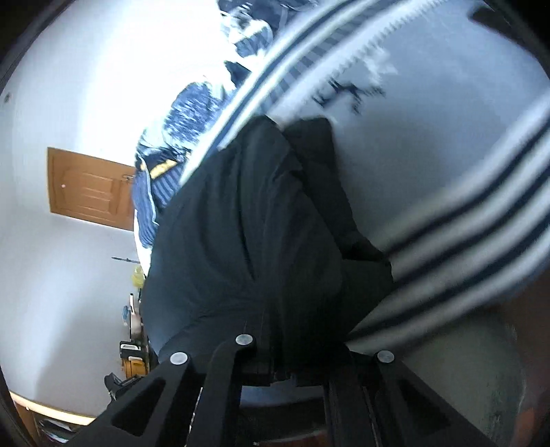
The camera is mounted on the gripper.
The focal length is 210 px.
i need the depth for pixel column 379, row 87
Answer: 0.170 metres.
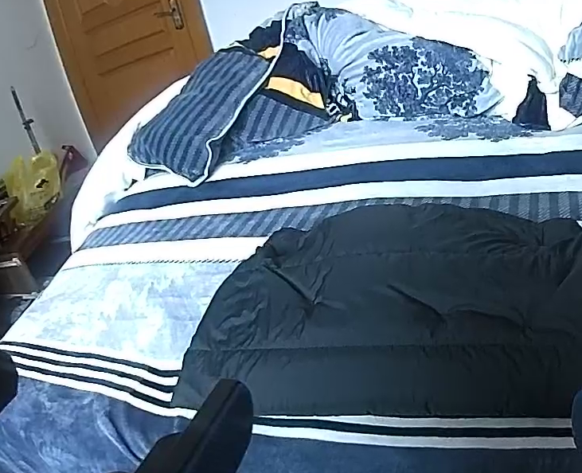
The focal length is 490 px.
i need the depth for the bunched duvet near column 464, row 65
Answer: 1.064 metres.
